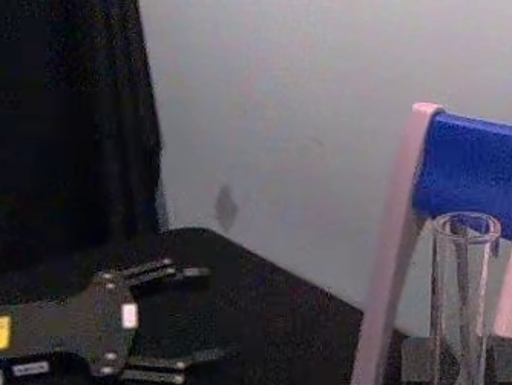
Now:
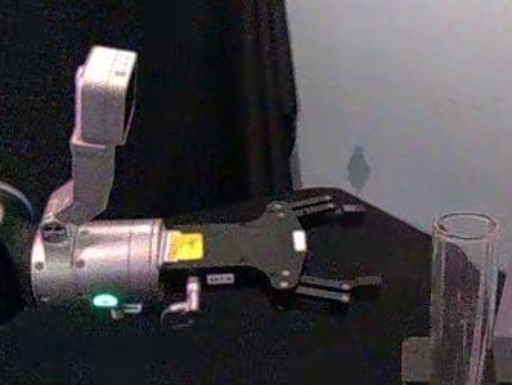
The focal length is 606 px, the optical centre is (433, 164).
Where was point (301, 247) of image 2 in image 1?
[131, 323]
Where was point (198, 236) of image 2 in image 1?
[4, 321]
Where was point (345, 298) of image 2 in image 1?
[179, 379]
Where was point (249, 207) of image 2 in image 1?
[101, 256]
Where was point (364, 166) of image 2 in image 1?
[231, 205]
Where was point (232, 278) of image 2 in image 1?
[46, 366]
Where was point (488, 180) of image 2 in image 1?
[355, 222]
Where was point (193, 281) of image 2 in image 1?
out of view
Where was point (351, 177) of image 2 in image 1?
[219, 216]
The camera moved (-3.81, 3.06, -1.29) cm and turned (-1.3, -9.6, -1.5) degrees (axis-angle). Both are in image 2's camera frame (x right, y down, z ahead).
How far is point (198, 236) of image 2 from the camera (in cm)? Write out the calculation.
Same point in image 1: (4, 321)
Lens distortion: too large to triangulate
Estimated depth ≈ 42.9 cm
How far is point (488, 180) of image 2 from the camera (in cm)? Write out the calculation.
Same point in image 1: (355, 222)
Lens distortion: small
With the camera's turn undone = (355, 222) rotated by (1.3, 9.6, 1.5) degrees = (456, 207)
Shift in x = 456 - 488 = -32 px
Pixels from centre = 456 - 433 = 23 px
Depth = (focal length · move right - pixels from centre · move ahead) / shift = (606 · (-3.81) - 23 · (-1.29)) / (-32) = (-2308.86 - (-29.67)) / (-32) = -2279.19 / (-32) = 71.2 cm
